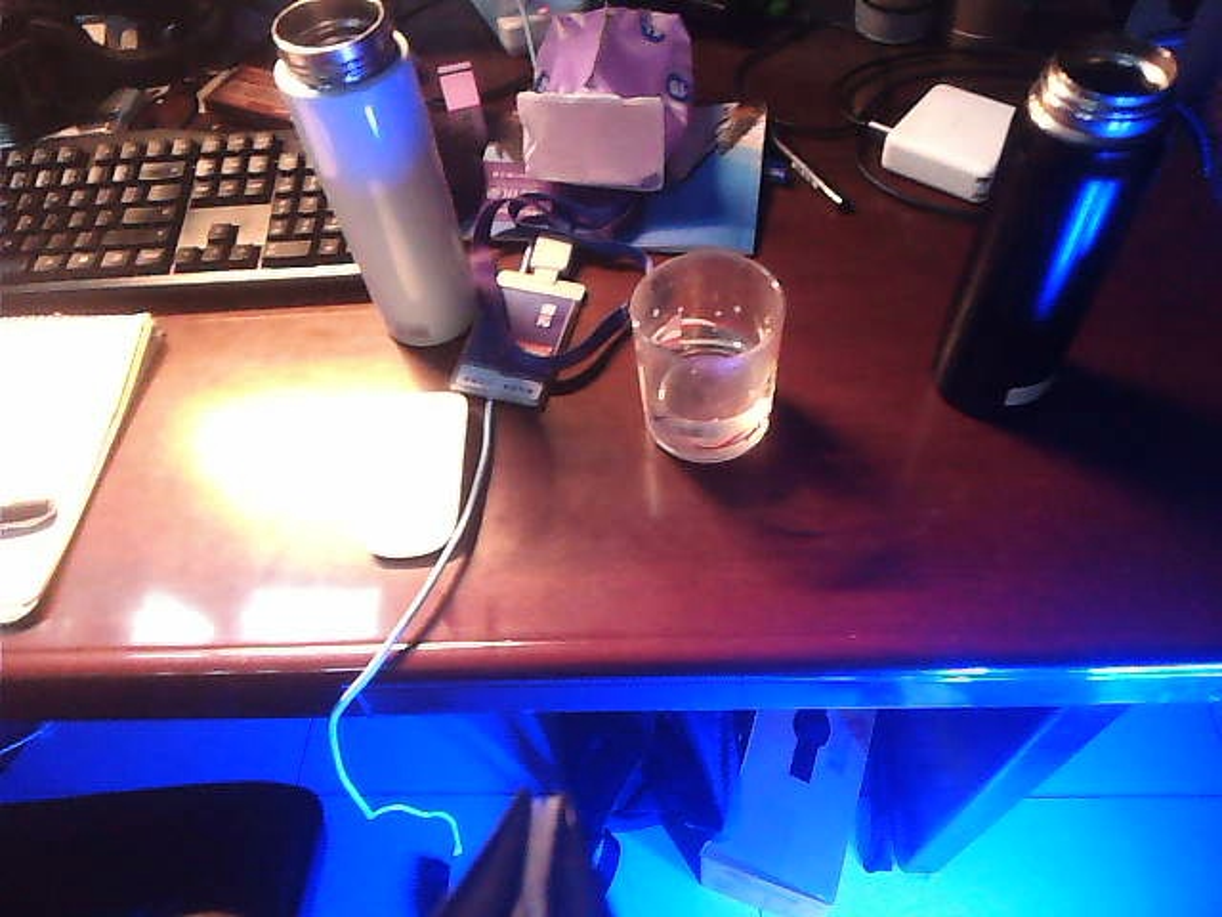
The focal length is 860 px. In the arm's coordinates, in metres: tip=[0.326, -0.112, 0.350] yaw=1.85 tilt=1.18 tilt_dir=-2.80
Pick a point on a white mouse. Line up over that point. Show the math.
White mouse: at (413, 490)
Spot straight below the gripper: below the image
Error right in the image ≈ -0.152 m
Error up in the image ≈ 0.259 m
Image right, in the arm's axes = (cos(yaw), sin(yaw)) = (cos(1.85), sin(1.85)) = (-0.276, 0.961)
Image up, in the arm's axes = (-sin(yaw), cos(yaw)) = (-0.961, -0.276)
Move = error right × image right + error up × image up = -0.152 × (-0.276, 0.961) + 0.259 × (-0.961, -0.276) = (-0.207, -0.218) m
Target = tip + move = (0.326, -0.112) + (-0.207, -0.218) = (0.119, -0.330) m
Length of the move = √((-0.207)² + (-0.218)²) = 0.301 m
Lined up to begin with (within 0.02 m)? 0.301 ≥ 0.02, so no
